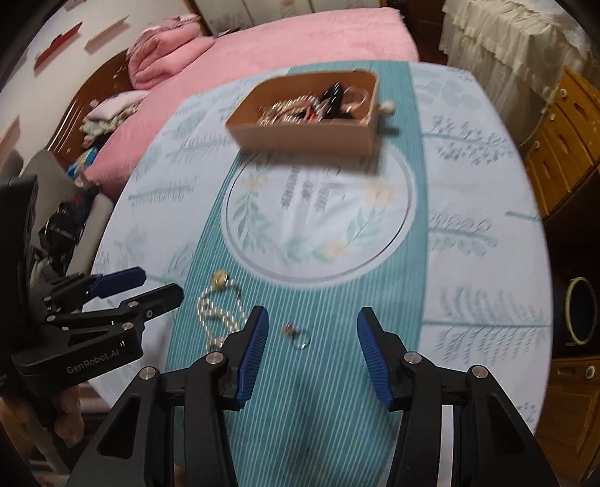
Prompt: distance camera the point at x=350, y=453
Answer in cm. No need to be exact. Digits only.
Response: 13

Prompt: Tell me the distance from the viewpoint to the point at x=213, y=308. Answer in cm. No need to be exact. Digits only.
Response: 21

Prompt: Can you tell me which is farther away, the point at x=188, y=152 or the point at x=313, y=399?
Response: point at x=188, y=152

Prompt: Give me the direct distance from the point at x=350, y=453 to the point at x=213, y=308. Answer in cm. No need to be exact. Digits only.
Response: 18

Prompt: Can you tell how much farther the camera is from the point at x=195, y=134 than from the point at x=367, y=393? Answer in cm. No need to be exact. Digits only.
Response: 22

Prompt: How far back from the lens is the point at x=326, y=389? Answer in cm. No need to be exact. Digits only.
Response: 16

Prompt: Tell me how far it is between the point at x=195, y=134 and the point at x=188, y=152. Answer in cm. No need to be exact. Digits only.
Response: 5

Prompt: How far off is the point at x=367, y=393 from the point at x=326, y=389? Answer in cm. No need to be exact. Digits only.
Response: 3

